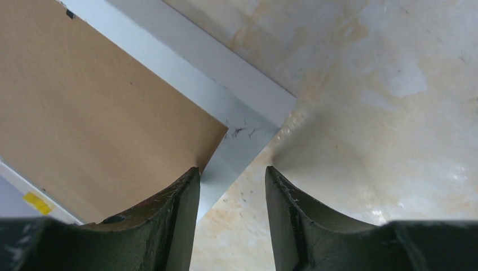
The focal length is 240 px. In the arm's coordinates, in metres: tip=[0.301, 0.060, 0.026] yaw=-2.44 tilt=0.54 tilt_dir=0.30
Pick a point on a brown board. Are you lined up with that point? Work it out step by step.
Brown board: pixel (105, 134)
Going straight down, the gripper lands at: (232, 170)
Gap right in the picture ≈ -0.131 m
Gap up in the picture ≈ -0.024 m (measured parallel to the ground, though from here the point appears above the landing spot)
Picture right, in the arm's axes = (cos(yaw), sin(yaw)) = (cos(-2.44), sin(-2.44)) = (-0.764, -0.645)
Picture up, in the arm's axes = (-sin(yaw), cos(yaw)) = (0.645, -0.764)
Move = gap right × picture right + gap up × picture up = -0.131 × (-0.764, -0.645) + (-0.024) × (0.645, -0.764) = (0.085, 0.103) m
New position = tip + move = (0.301, 0.060) + (0.085, 0.103) = (0.386, 0.163) m
Distance to move = √(0.085² + 0.103²) = 0.134 m
Lined up (within 0.02 m)? 0.134 ≥ 0.02, so no
